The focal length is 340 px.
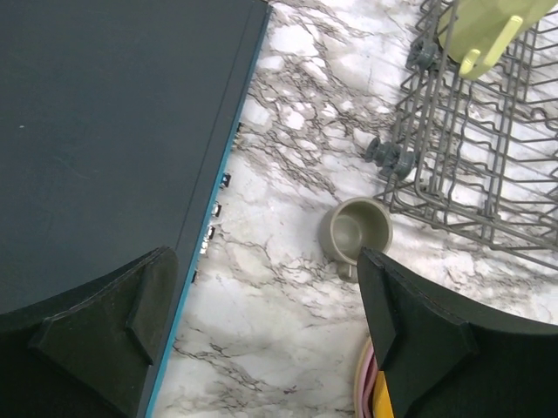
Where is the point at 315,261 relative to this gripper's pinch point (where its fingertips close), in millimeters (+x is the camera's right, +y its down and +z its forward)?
(43, 34, 225)

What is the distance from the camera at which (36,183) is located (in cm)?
28.3

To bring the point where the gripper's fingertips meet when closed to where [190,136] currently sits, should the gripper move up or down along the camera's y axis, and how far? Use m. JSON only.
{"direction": "up", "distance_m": 0.090}

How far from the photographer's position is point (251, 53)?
341mm

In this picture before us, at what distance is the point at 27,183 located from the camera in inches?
11.07

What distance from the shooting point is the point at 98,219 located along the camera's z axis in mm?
290

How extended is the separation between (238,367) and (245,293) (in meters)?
0.073

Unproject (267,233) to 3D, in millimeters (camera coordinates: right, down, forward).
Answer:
(-16, 22, 365)

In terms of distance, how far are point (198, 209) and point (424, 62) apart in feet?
0.870

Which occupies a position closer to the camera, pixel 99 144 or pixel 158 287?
pixel 158 287

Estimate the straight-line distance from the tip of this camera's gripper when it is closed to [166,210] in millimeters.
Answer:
184

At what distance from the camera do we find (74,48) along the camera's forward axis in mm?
303

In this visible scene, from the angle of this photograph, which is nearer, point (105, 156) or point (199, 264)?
point (105, 156)

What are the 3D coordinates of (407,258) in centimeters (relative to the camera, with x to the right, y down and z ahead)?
(14.7, 5.3, 40.0)

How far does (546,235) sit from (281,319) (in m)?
0.373

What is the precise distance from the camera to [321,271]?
37.4cm

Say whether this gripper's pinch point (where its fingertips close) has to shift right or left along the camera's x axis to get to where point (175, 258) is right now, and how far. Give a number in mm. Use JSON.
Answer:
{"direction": "left", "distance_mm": 39}

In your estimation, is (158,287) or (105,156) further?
(105,156)

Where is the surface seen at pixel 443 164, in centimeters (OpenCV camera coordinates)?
(20.0, -6.1, 42.1)

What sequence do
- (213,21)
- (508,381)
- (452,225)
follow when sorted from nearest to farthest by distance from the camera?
(508,381) < (213,21) < (452,225)

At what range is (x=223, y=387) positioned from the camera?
1.106 feet

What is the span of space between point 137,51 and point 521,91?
494 millimetres

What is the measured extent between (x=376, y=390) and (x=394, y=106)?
1.044 ft

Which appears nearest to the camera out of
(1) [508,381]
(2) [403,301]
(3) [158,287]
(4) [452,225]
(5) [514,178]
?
(1) [508,381]

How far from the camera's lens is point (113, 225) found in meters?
0.293

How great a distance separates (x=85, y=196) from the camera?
0.290 meters

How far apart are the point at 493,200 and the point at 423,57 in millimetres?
215
